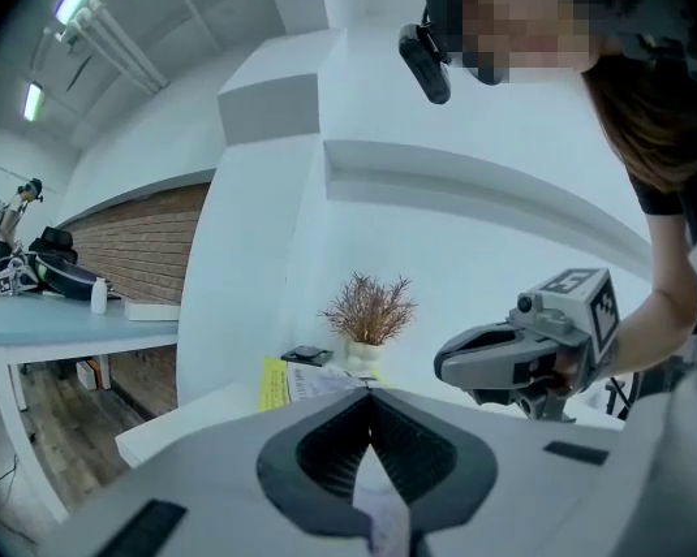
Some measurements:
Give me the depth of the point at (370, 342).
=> 48.2 cm
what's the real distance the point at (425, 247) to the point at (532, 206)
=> 55.8 cm
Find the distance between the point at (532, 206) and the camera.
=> 62.1 cm
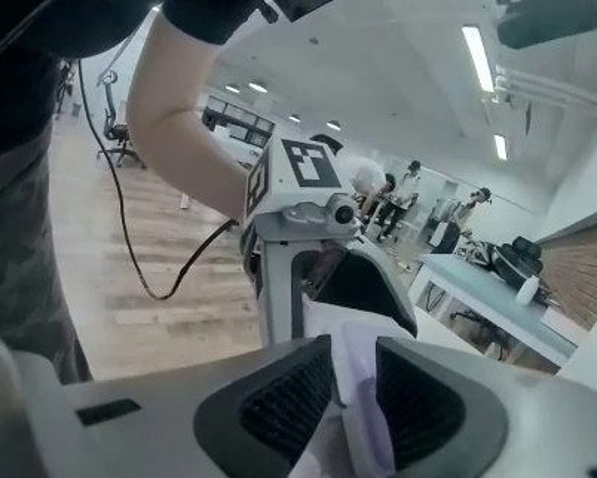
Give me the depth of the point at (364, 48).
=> 297.9 cm
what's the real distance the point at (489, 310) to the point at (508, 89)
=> 300.6 cm
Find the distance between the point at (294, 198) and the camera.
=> 18.2 cm
